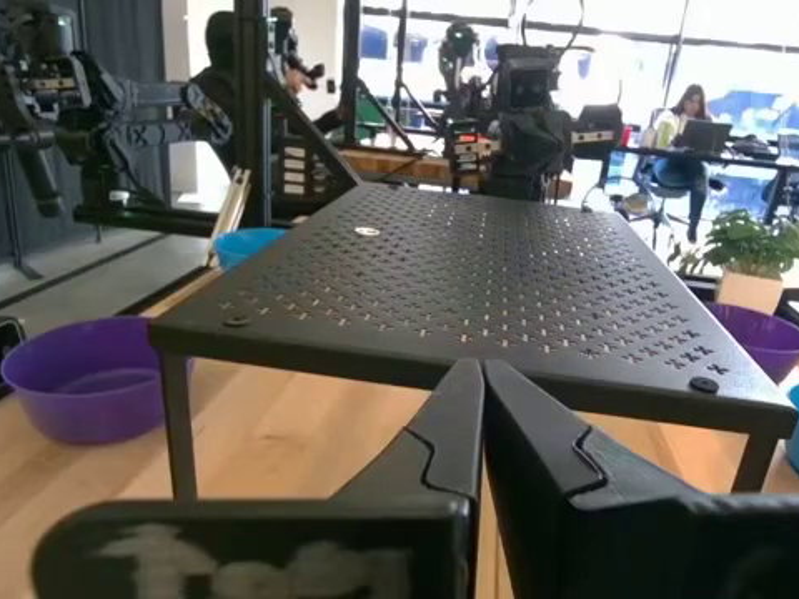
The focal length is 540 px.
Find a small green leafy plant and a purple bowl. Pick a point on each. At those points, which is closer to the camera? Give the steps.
Small green leafy plant: at (753, 248), depth ≈ 61.8 cm
Purple bowl: at (80, 373), depth ≈ 40.9 cm
Depths: 40.9 < 61.8
Closer to the camera: purple bowl
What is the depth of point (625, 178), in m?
4.323
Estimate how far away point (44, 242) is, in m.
2.716
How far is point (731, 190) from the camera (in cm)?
435.6
